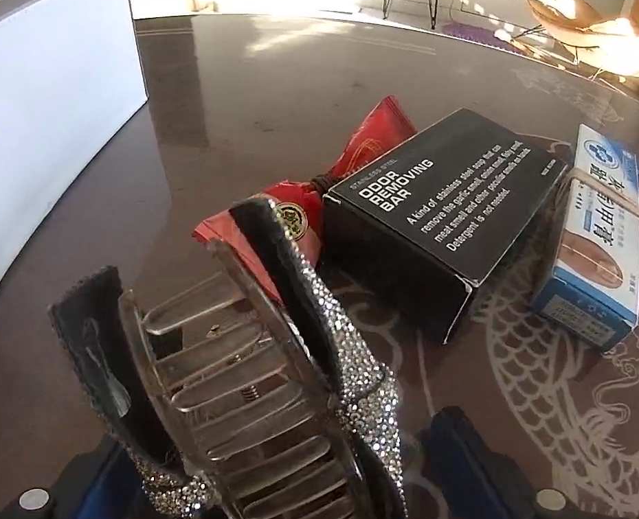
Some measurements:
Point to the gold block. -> gold block not found
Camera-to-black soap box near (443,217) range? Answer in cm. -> 13.5 cm
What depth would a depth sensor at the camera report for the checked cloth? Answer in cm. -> not in frame
